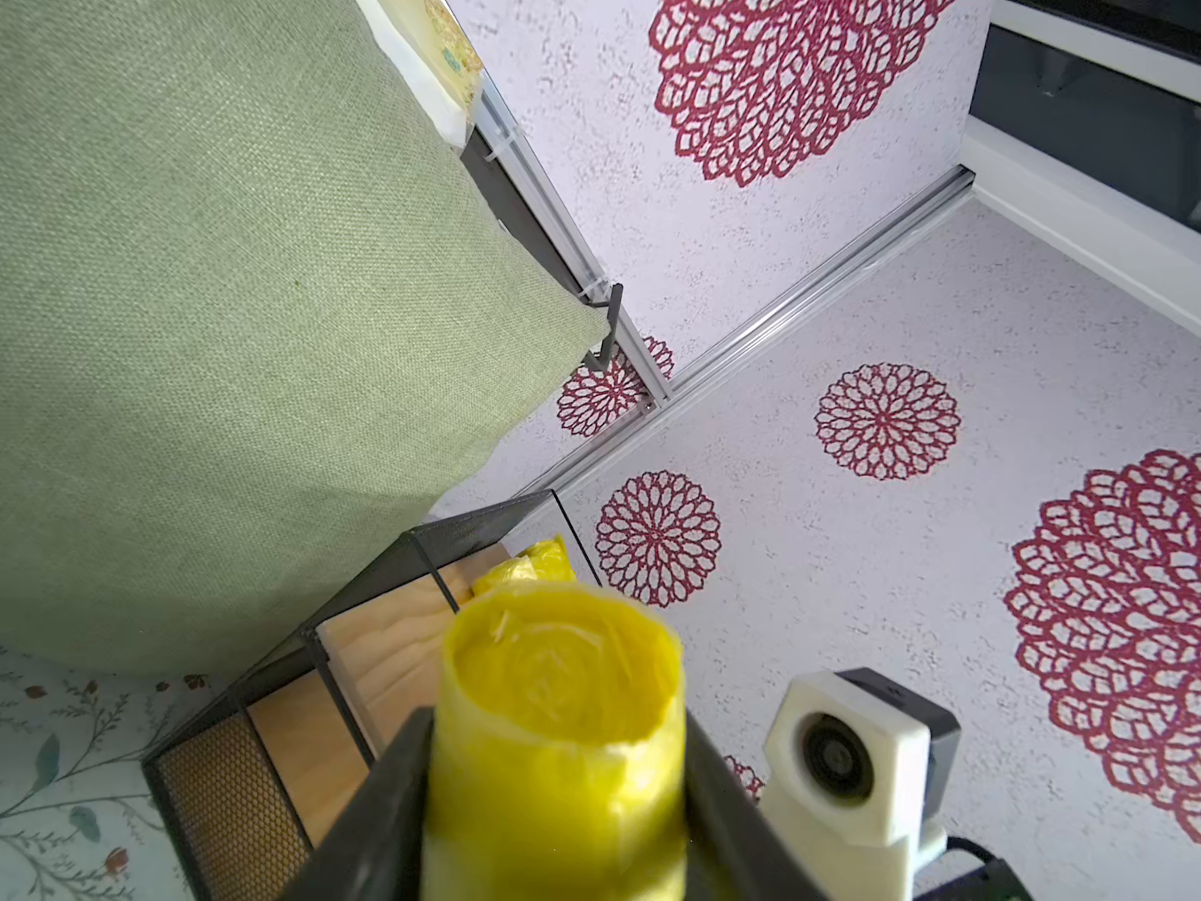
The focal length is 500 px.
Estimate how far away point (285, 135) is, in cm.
19.9
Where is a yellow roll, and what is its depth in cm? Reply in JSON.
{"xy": [558, 745], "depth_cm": 6.2}
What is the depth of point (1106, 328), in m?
0.634
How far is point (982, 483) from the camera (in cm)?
64.1
